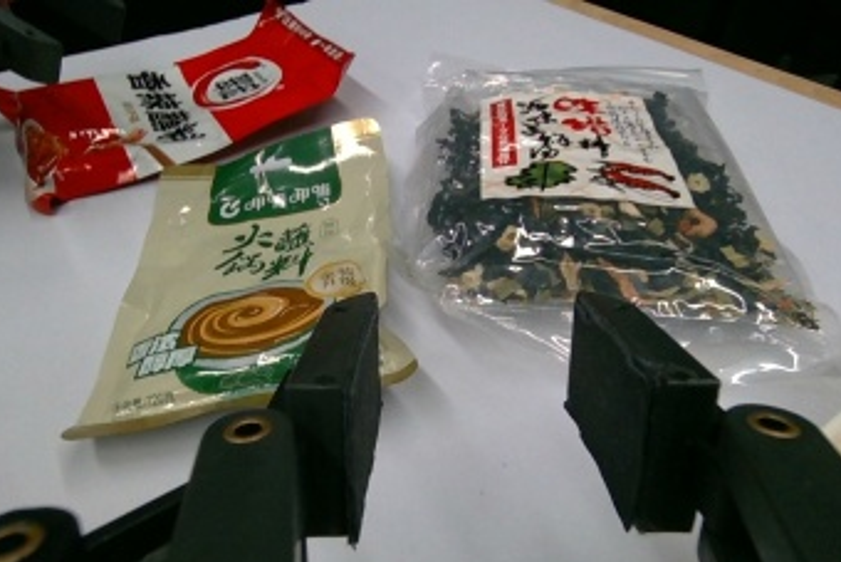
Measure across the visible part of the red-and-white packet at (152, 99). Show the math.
Physical size ≈ 20.9 cm
Edge pixels: (17, 150), (321, 37)
Apparent size = √((321 − 17)² + (150 − 37)²) = 324 px
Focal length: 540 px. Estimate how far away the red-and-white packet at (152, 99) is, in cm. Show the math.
Depth = focal length × physical size / apparent size = 540 × 20.9 / 324 = 34.8 cm
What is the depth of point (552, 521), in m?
0.176
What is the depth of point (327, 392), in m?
0.072
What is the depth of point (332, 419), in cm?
7.3
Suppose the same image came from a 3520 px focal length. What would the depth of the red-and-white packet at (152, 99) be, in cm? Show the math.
Depth = focal length × physical size / apparent size = 3520 × 20.9 / 324 = 227.1 cm
